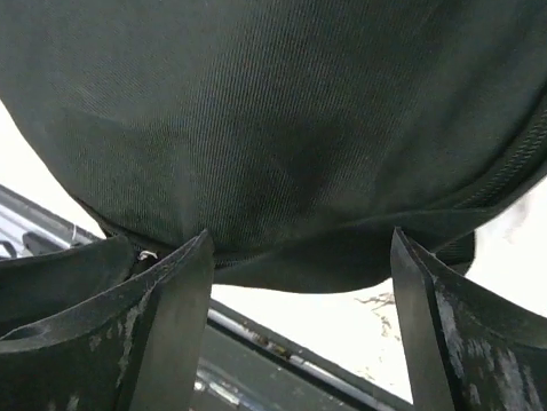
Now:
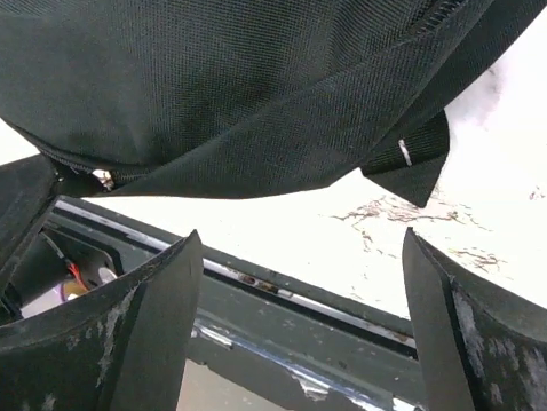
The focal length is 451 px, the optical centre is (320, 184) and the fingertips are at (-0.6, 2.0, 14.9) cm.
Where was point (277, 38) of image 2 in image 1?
[327, 171]
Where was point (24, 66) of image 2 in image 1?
[95, 154]
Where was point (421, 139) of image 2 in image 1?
[450, 250]
